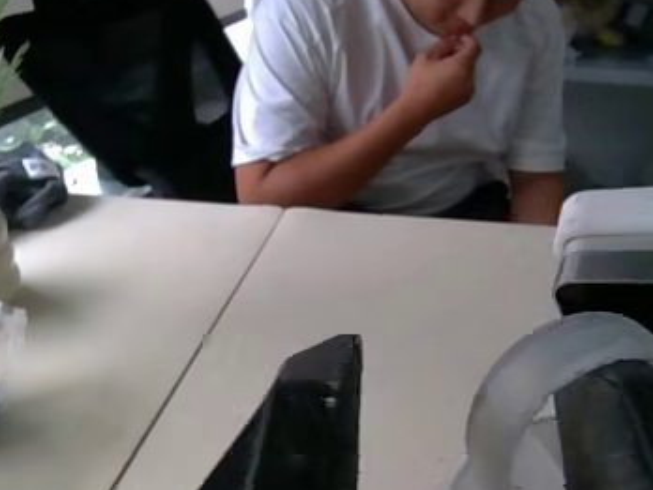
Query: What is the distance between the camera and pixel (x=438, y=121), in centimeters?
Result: 104.0
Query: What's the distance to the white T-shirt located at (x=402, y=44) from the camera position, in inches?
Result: 38.6
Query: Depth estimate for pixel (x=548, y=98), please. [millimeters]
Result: 1070
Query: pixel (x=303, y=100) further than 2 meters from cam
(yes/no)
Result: no
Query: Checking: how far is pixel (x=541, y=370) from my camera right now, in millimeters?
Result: 97
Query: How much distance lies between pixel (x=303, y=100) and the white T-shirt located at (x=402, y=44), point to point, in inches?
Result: 5.9
